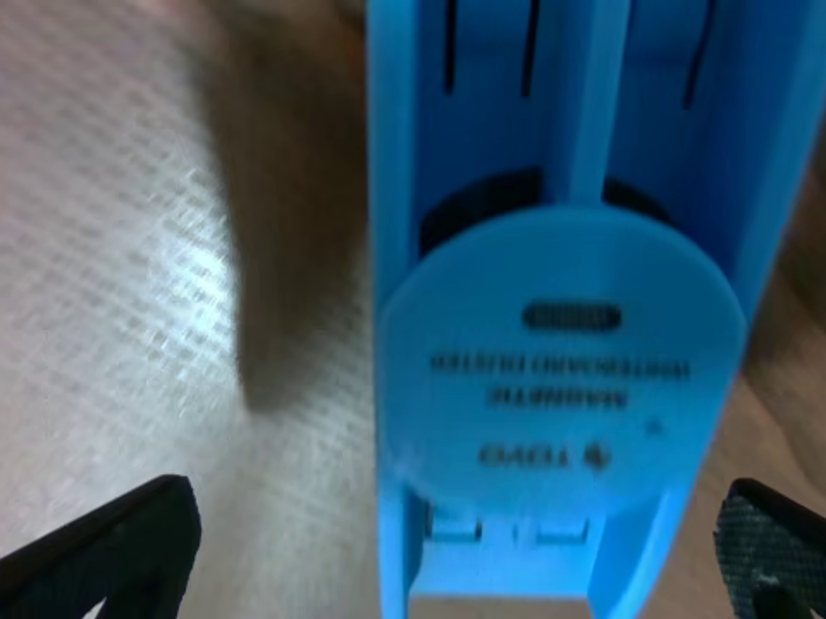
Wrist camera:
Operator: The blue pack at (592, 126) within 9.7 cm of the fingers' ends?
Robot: yes
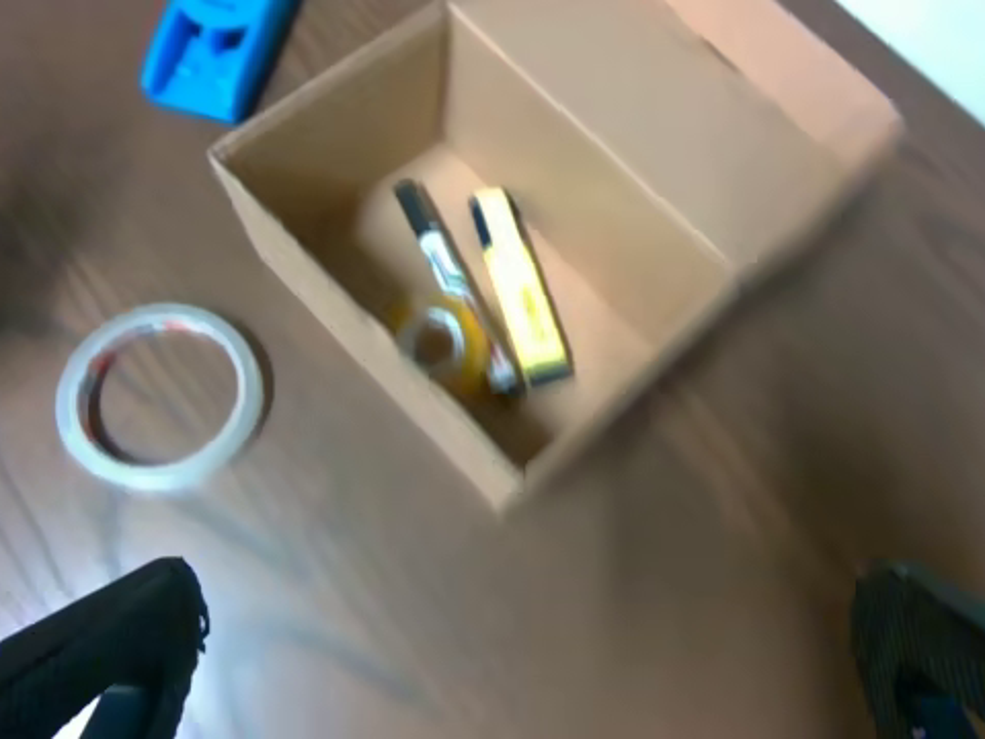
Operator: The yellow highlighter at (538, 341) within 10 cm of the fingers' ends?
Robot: no
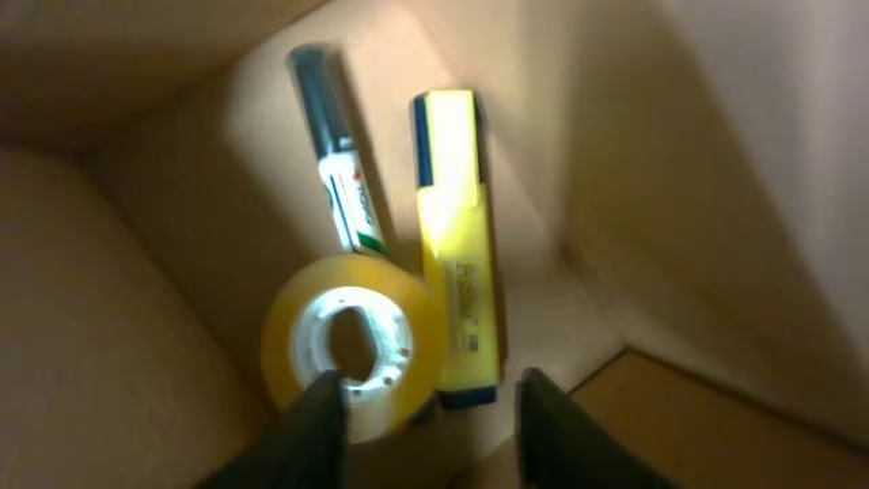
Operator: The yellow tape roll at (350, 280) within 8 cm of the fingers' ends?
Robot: yes
